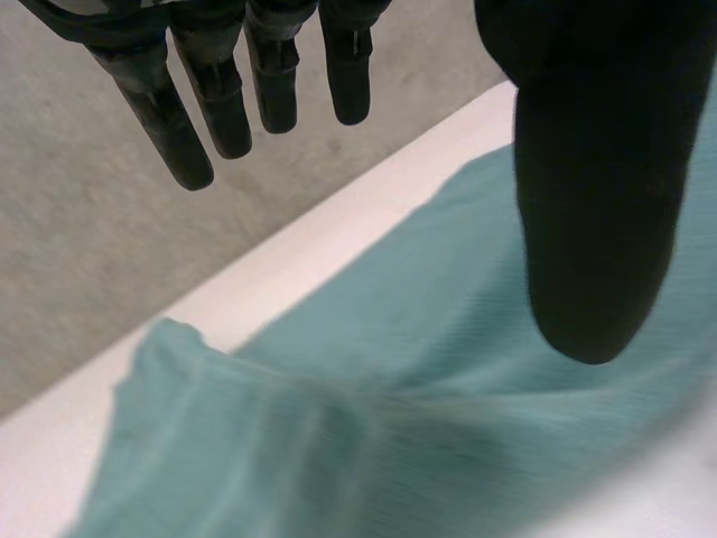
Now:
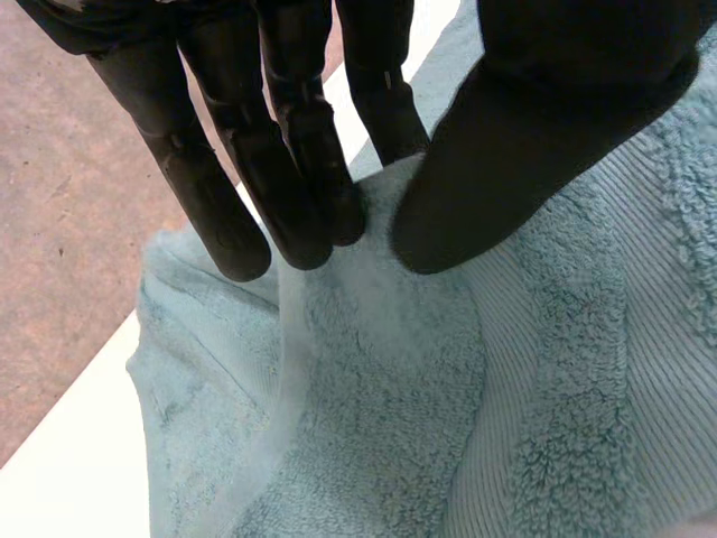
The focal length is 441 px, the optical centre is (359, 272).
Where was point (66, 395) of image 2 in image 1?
[75, 374]
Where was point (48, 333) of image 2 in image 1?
[78, 325]
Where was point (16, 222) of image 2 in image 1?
[83, 241]
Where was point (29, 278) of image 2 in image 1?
[78, 282]
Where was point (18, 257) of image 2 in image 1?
[76, 266]
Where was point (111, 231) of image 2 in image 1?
[147, 261]
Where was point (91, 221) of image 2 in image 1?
[135, 251]
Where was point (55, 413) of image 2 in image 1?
[63, 385]
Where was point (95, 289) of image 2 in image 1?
[122, 301]
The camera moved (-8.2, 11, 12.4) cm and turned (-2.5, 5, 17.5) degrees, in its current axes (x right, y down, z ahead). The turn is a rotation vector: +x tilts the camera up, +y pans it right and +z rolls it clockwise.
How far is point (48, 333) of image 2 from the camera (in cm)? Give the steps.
Same point in image 1: (78, 325)
Lens distortion: small
Without the rotation = (78, 325) rotated by (2.5, -5, -17.5) degrees = (52, 401)
Shift in y = 401 - 333 = 68 px
Pixels from centre = 401 - 272 = 129 px
Depth = (focal length * move down - pixels from centre * move ahead) / shift = (441 * 11 - 129 * 12.4) / 68 = (4851 - 1599.6) / 68 = 3251.4 / 68 = 47.8 cm
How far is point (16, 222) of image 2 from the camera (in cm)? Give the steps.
Same point in image 1: (83, 241)
Lens distortion: small
Without the rotation = (83, 241) rotated by (2.5, -5, -17.5) degrees = (28, 315)
Shift in y = 315 - 222 = 93 px
Pixels from centre = 315 - 272 = 43 px
Depth = (focal length * move down - pixels from centre * move ahead) / shift = (441 * 11 - 43 * 12.4) / 93 = (4851 - 533.2) / 93 = 4317.8 / 93 = 46.4 cm
